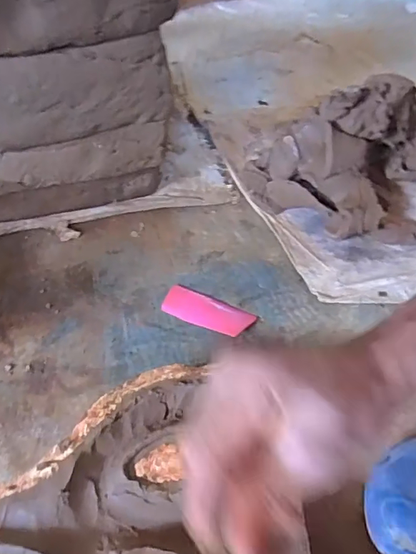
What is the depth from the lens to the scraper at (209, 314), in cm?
57.2
